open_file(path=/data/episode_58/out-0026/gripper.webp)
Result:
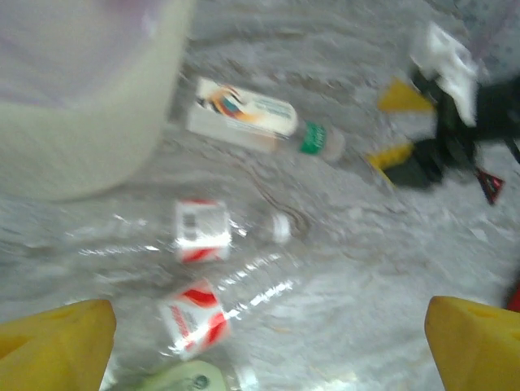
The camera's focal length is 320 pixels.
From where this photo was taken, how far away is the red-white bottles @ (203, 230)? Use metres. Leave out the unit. 0.301
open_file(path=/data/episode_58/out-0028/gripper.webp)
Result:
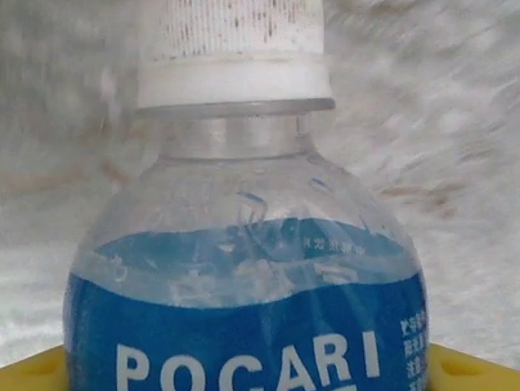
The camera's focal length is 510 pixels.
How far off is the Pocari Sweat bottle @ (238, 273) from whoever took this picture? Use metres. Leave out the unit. 0.062
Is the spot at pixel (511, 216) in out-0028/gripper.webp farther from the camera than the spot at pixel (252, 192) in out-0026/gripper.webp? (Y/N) N
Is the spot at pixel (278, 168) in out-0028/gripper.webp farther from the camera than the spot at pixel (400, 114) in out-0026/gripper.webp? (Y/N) N
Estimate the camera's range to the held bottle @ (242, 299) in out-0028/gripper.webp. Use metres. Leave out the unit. 0.061
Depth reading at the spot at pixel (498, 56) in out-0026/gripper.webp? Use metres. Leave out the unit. 0.711
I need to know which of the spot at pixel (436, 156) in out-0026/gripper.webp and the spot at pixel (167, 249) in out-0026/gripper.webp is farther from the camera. spot at pixel (167, 249) in out-0026/gripper.webp
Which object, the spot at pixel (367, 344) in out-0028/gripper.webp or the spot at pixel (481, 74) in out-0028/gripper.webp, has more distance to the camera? spot at pixel (481, 74) in out-0028/gripper.webp
